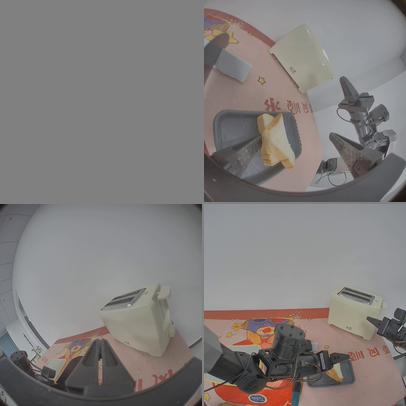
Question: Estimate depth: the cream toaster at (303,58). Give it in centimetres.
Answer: 20.9 centimeters

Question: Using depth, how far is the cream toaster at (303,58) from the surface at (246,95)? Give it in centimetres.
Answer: 20.2 centimeters

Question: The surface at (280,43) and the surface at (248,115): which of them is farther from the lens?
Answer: The surface at (280,43)

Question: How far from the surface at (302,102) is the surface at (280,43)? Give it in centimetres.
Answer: 27.0 centimeters

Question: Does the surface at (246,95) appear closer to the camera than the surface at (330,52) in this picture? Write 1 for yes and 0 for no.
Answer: 1

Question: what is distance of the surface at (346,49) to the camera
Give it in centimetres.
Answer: 42.2 centimeters

